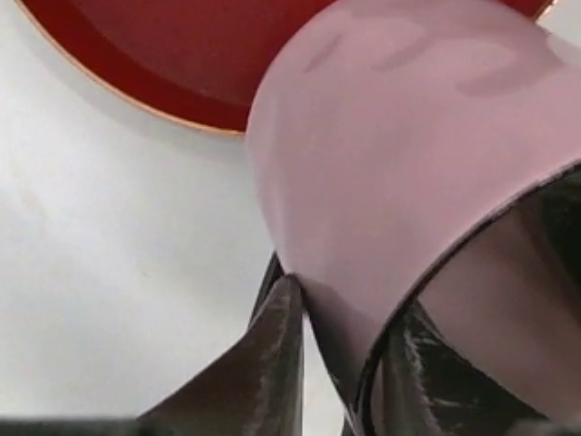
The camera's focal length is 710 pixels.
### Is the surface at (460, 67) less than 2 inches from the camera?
no

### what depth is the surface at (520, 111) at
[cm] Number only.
11.6

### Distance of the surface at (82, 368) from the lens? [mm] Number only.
404

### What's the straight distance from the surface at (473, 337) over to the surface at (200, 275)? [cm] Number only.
21.0

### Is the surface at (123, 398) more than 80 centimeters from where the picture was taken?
no

